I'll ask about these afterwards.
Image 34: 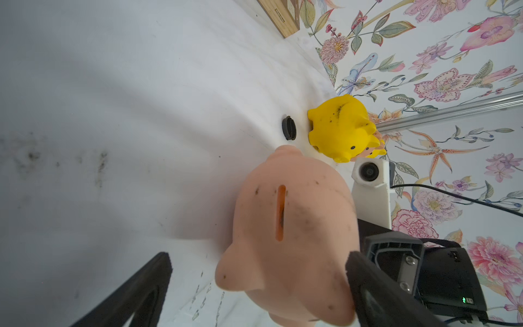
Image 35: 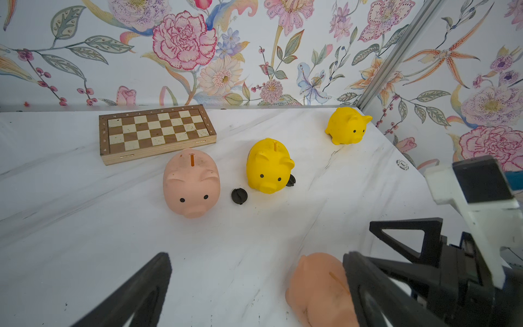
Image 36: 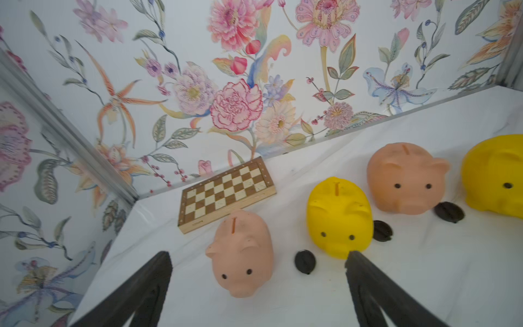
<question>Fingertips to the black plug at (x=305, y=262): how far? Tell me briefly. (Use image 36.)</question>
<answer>About 24.8 centimeters from the black plug at (x=305, y=262).</answer>
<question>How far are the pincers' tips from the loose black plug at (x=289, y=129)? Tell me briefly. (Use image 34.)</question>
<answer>I'd put it at 21.4 centimeters.</answer>
